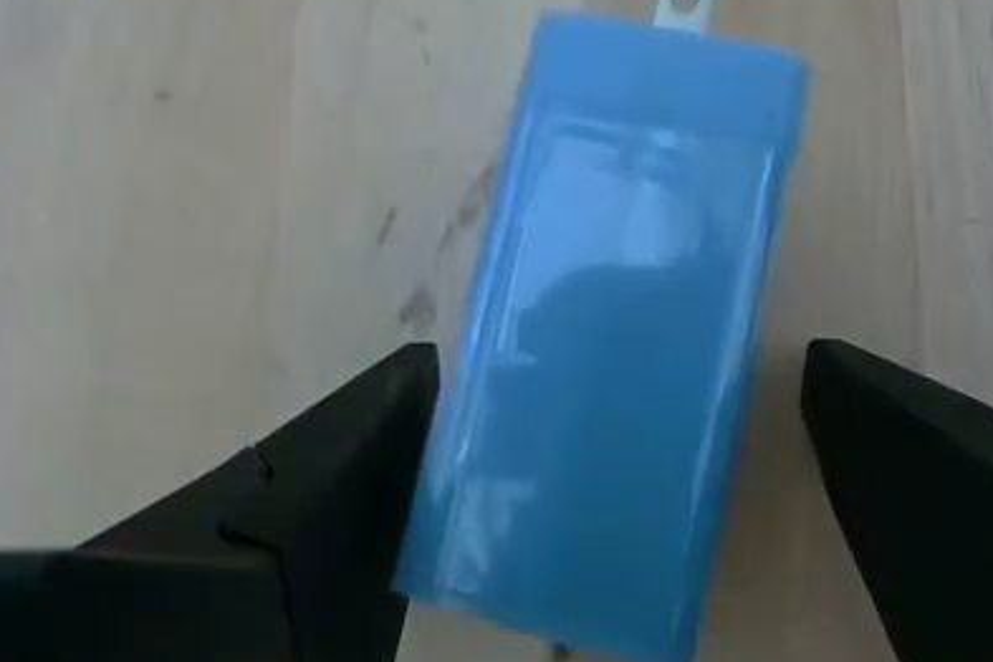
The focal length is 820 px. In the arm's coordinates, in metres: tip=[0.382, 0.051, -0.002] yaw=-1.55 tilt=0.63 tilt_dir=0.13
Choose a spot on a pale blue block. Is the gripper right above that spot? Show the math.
Pale blue block: pixel (600, 332)
Spot straight below the gripper: (620, 368)
Error right in the picture ≈ -0.002 m
Error up in the picture ≈ 0.000 m
Picture right, in the arm's axes = (cos(yaw), sin(yaw)) = (cos(-1.55), sin(-1.55)) = (0.021, -1.000)
Picture up, in the arm's axes = (-sin(yaw), cos(yaw)) = (1.000, 0.021)
Move = error right × picture right + error up × picture up = -0.002 × (0.021, -1.000) + 0.000 × (1.000, 0.021) = (0.000, 0.002) m
New position = tip + move = (0.382, 0.051) + (0.000, 0.002) = (0.382, 0.053) m
Length of the move = √(0.000² + 0.002²) = 0.002 m
Lined up (within 0.02 m)? 0.002 < 0.02, so yes
